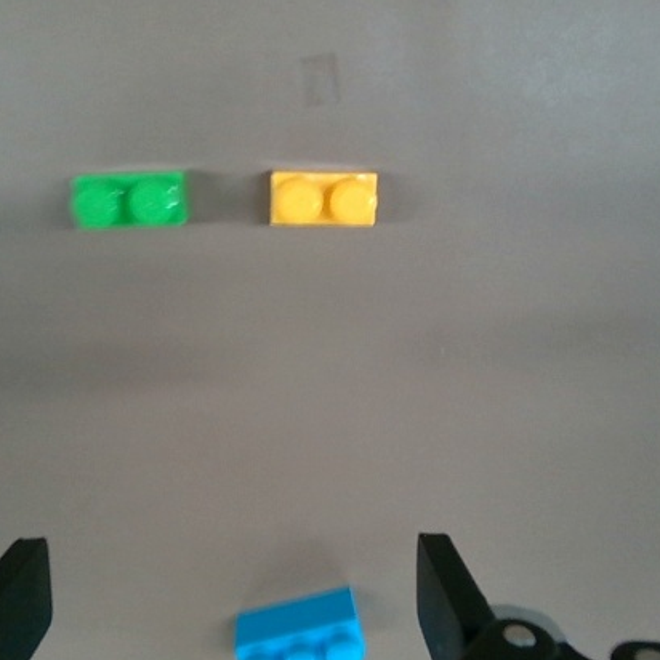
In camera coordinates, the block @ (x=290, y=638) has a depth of 458 millimetres.
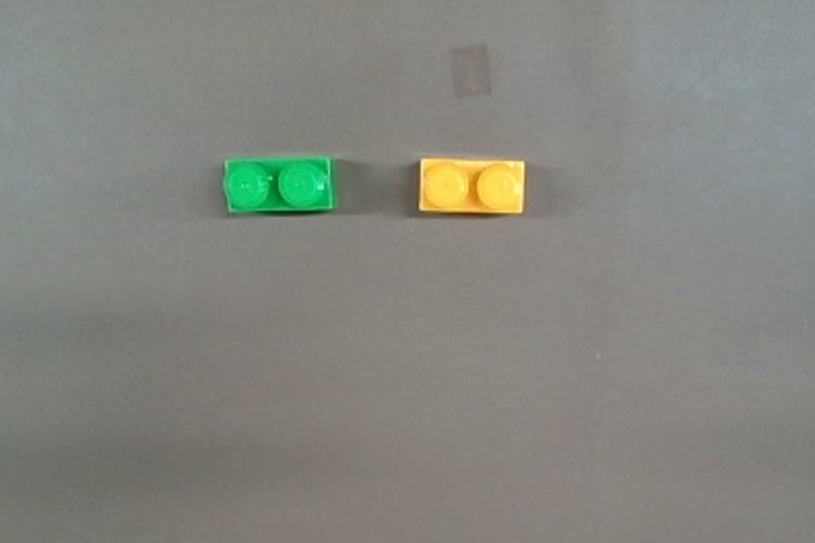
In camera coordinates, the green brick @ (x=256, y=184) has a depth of 465 millimetres.
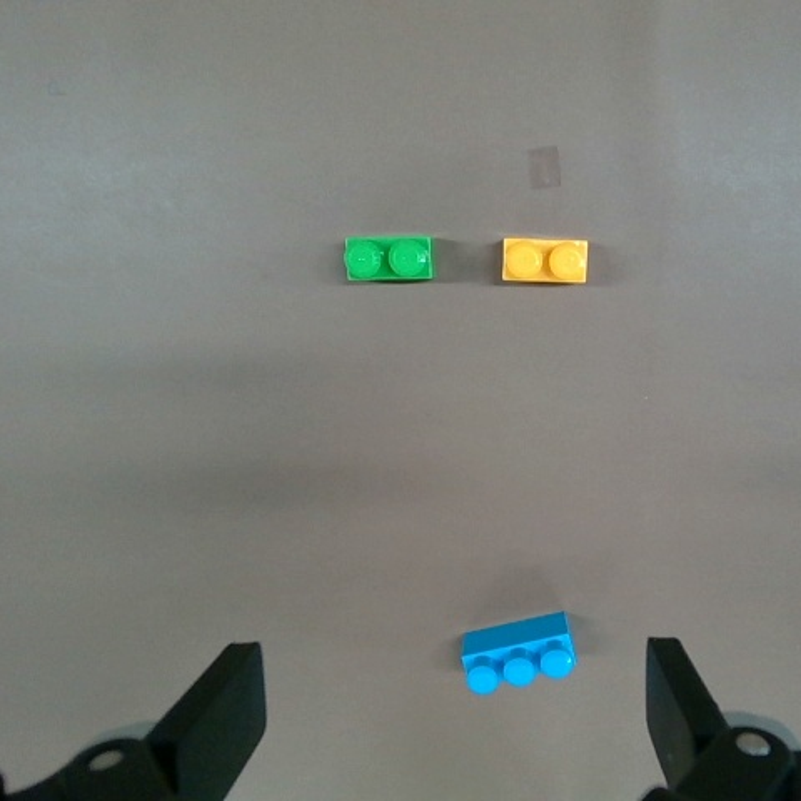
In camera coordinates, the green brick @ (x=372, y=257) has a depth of 465 millimetres.
